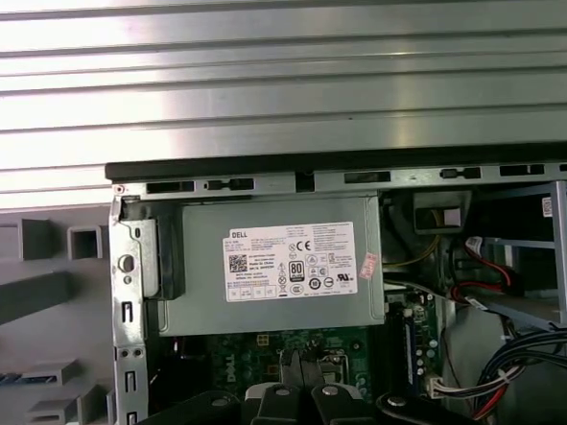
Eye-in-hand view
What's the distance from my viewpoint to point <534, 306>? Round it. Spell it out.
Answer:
twenty-six centimetres
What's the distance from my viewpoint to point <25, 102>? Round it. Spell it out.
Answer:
thirty-eight centimetres
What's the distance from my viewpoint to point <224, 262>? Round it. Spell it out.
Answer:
twenty-two centimetres
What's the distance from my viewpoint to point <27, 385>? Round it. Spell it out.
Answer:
thirty-four centimetres
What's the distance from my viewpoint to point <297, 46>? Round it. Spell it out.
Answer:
thirty-nine centimetres
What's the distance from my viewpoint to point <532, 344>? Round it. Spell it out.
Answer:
thirty-one centimetres
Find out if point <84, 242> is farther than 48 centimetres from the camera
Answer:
no
